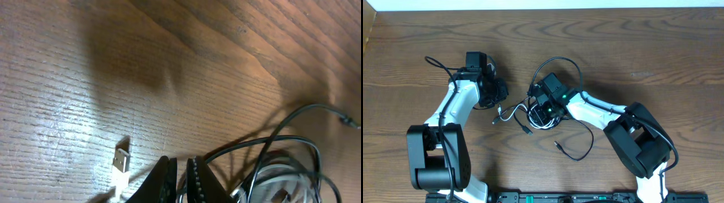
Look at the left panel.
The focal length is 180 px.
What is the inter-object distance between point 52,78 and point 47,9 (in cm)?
3.6

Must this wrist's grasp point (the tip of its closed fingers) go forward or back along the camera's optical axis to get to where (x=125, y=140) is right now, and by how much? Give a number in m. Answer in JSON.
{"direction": "forward", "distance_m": 0.035}

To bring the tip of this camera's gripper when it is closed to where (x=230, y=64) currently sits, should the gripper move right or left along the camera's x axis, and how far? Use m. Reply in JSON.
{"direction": "right", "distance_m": 0.038}

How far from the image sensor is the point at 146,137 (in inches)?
5.31

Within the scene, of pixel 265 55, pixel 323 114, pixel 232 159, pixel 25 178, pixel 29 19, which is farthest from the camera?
pixel 323 114

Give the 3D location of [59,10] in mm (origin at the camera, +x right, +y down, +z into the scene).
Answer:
(-66, -49, 98)

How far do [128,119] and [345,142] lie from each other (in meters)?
0.250

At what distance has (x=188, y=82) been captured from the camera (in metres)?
0.133

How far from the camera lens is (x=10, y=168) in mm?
113

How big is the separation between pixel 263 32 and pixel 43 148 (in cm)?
17.4

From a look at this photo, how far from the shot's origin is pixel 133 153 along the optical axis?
0.136 meters

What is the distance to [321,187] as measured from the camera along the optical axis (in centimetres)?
22.8

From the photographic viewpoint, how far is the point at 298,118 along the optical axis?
179mm

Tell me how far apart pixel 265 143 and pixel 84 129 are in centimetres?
15.6

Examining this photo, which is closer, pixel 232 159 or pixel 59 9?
pixel 59 9

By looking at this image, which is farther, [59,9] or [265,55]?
[265,55]

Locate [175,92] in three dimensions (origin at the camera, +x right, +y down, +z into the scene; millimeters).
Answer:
(-4, -6, 132)

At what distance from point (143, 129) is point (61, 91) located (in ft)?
0.186

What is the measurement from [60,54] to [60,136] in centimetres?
5.1

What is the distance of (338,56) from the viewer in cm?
17.1

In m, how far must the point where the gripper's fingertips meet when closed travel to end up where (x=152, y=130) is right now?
0.046

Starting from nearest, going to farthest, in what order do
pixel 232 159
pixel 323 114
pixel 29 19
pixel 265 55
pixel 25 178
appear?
pixel 29 19
pixel 25 178
pixel 265 55
pixel 232 159
pixel 323 114

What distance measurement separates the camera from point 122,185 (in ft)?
0.461

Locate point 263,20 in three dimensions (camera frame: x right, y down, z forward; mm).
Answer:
(61, -61, 136)

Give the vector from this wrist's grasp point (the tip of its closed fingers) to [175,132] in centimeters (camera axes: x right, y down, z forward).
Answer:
(-0.4, -1.0, 4.6)

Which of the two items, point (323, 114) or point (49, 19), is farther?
point (323, 114)

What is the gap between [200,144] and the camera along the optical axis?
152 mm
